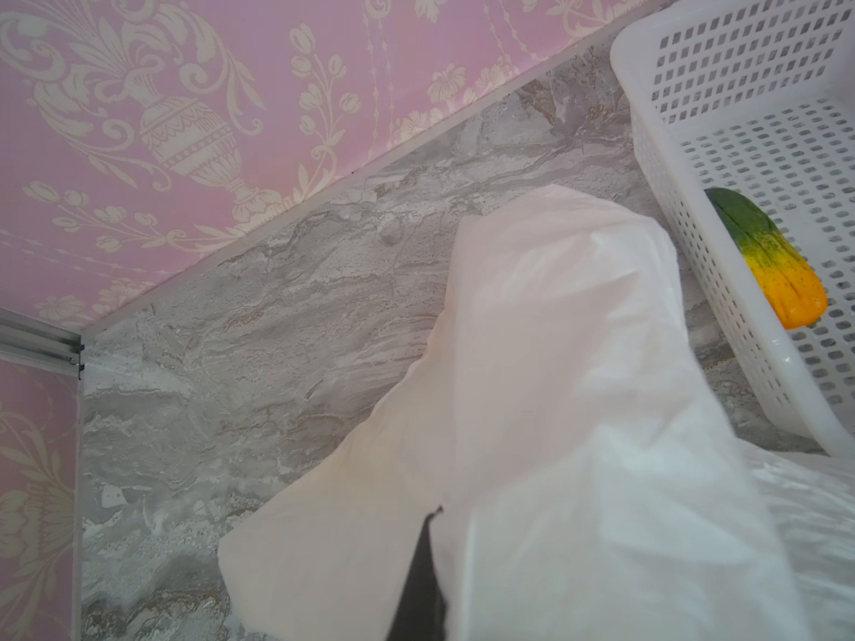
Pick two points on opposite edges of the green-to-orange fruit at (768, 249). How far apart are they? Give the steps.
Physical span ≈ 11.0 cm
Endpoints: (734, 191), (812, 322)
Apparent span = sqrt((812 - 734)^2 + (322 - 191)^2) = 152 px
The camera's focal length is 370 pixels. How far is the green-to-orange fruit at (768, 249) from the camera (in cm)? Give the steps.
Depth = focal length * physical span / apparent span = 370 * 11.0 / 152 = 26.8 cm
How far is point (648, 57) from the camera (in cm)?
32.1
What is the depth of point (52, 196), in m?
0.370
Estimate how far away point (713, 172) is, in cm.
35.4
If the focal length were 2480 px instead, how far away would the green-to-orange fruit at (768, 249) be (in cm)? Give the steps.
Depth = focal length * physical span / apparent span = 2480 * 11.0 / 152 = 179.5 cm
